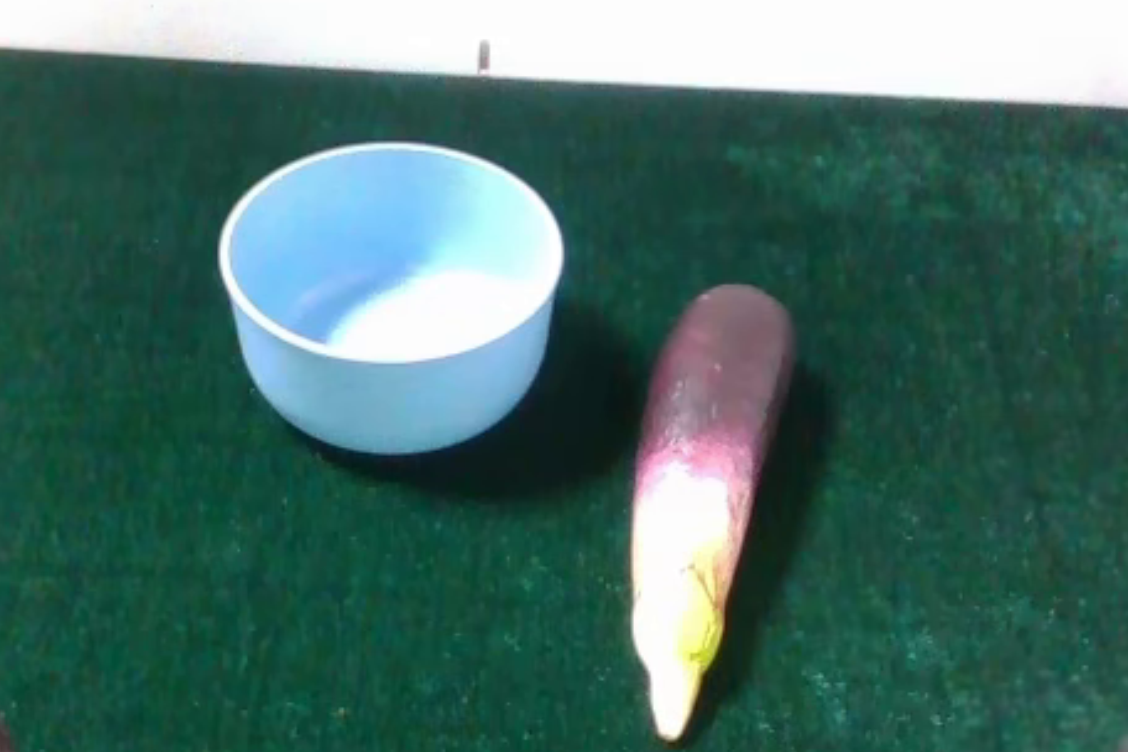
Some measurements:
[request] What would you say the width of the vegetable seen at (703,486) is, in centimetres?
[reply] My estimate is 3.6 centimetres.
